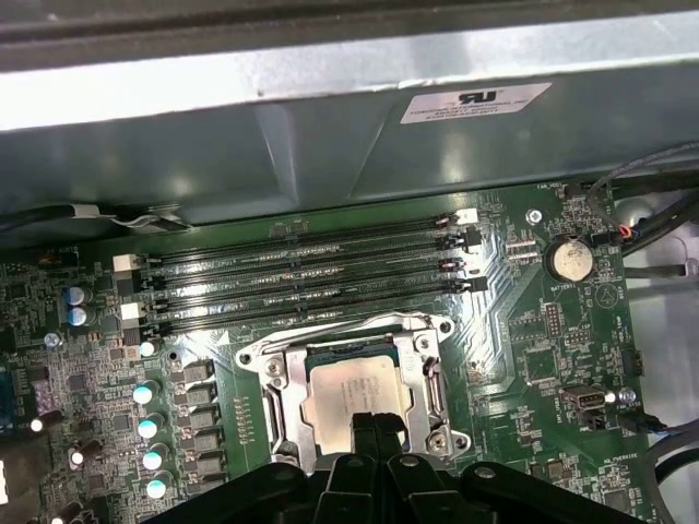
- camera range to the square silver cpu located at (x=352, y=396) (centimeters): 19
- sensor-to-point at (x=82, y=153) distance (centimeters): 10
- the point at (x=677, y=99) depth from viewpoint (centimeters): 12
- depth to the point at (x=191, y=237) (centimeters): 20
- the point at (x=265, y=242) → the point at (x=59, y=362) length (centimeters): 11
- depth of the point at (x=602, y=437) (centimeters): 21
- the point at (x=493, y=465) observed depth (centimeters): 11
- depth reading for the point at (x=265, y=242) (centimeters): 20
